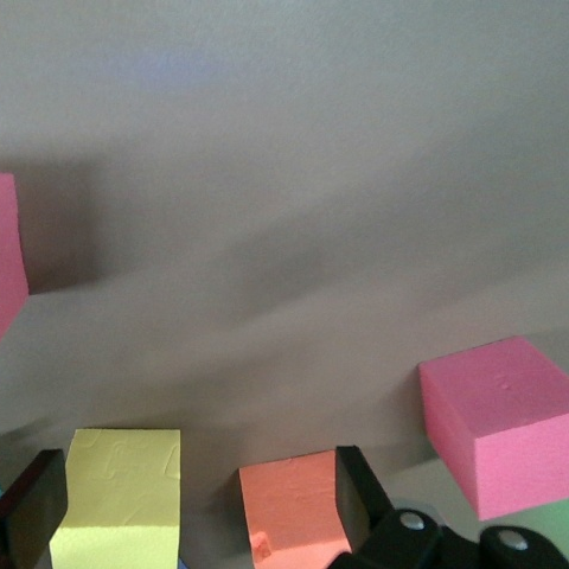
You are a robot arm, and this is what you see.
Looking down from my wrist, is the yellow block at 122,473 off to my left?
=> Yes.
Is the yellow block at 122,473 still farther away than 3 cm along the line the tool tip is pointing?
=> Yes.
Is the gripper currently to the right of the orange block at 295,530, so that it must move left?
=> No.
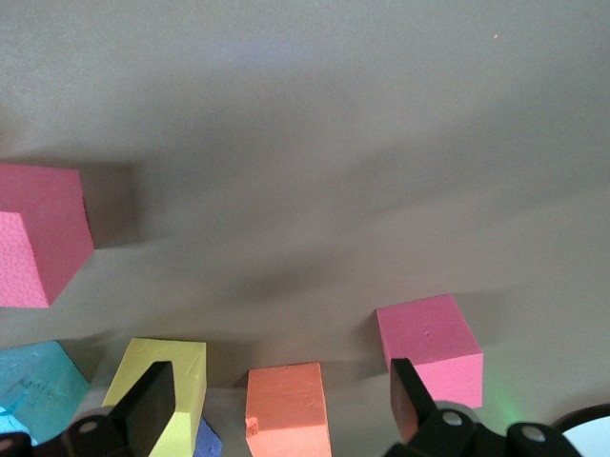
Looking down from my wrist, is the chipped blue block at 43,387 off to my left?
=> Yes.
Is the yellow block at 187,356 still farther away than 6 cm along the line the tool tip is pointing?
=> Yes.
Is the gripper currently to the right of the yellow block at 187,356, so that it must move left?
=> Yes.
